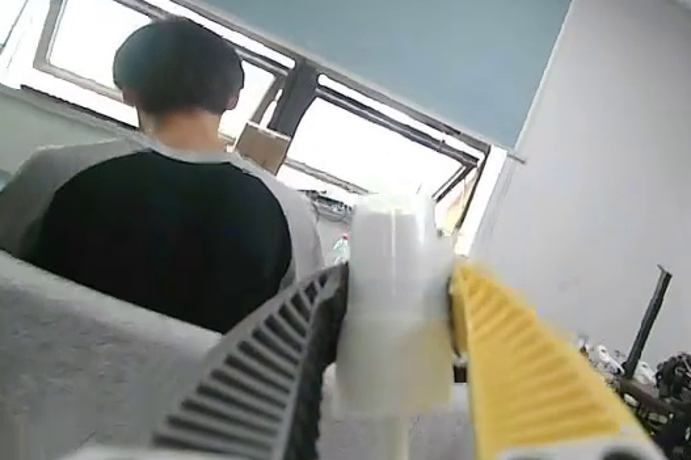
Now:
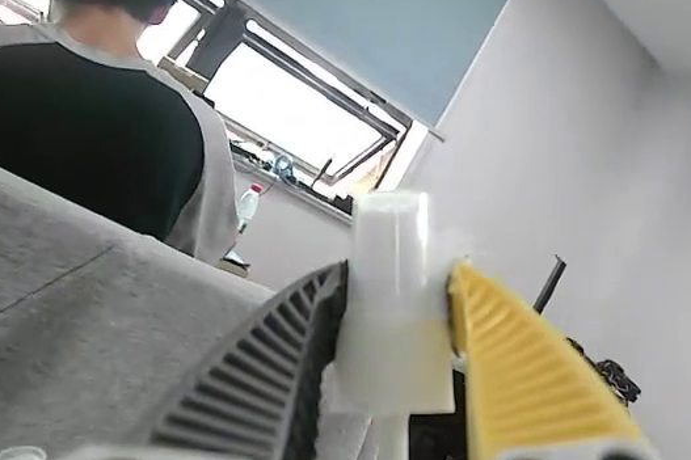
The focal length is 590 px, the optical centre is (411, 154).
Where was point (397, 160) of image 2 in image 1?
[481, 187]
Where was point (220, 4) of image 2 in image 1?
[292, 65]
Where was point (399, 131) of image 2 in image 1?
[478, 159]
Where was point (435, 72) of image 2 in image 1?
[505, 96]
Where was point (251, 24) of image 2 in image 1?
[322, 78]
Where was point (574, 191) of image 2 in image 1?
[670, 194]
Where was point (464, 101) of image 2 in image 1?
[539, 119]
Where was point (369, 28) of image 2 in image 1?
[433, 63]
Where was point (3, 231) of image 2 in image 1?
[118, 354]
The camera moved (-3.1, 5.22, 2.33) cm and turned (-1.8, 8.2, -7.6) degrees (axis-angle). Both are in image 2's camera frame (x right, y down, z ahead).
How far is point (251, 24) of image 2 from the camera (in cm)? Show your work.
Match in image 1: (322, 78)
Lens distortion: small
Corrected for the turn = (322, 78) rotated by (1.8, -8.2, 7.6) degrees = (245, 39)
Parallax in y = 39 - 24 = 15 px
Pixels from centre = 39 - 154 = -115 px
Depth = (focal length * move down - pixels from centre * move ahead) / parallax = (590 * 5.22 - (-115) * 2.33) / 15 = (3079.8 - (-267.95)) / 15 = 3347.75 / 15 = 223.2 cm
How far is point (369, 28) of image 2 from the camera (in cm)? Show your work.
Match in image 1: (433, 63)
Lens distortion: small
Corrected for the turn = (433, 63) rotated by (1.8, -8.2, 7.6) degrees = (362, 42)
Parallax in y = 42 - 28 = 14 px
Pixels from centre = 42 - 154 = -112 px
Depth = (focal length * move down - pixels from centre * move ahead) / parallax = (590 * 5.22 - (-112) * 2.33) / 14 = (3079.8 - (-260.96)) / 14 = 3340.76 / 14 = 238.6 cm
